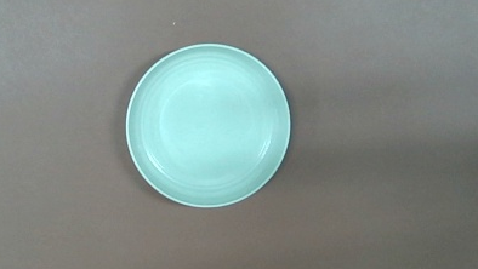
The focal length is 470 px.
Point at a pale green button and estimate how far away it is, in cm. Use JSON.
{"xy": [208, 116], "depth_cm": 53.4}
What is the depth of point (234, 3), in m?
0.52
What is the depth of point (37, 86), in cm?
52.9
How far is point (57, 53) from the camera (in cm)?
52.3
